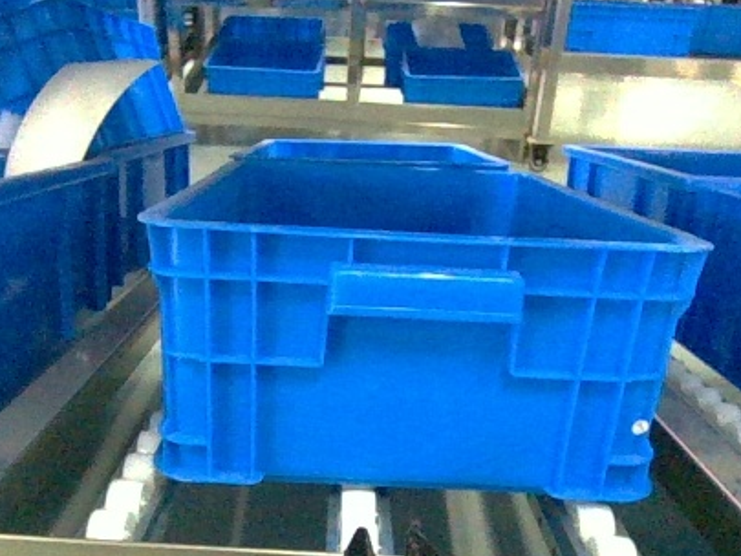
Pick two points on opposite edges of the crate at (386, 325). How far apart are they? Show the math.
Physical size ≈ 28.7 cm
Opposite edges: (163, 315), (671, 338)
Apparent size = √((671 − 163)² + (338 − 315)²) = 509 px
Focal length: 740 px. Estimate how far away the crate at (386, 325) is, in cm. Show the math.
Depth = focal length × physical size ÷ apparent size = 740 × 28.7 ÷ 509 = 41.7 cm
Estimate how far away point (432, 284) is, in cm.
38.2
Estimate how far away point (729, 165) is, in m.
1.140
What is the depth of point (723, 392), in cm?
70.3
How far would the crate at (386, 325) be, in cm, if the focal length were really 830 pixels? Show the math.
Depth = focal length × physical size ÷ apparent size = 830 × 28.7 ÷ 509 = 46.8 cm
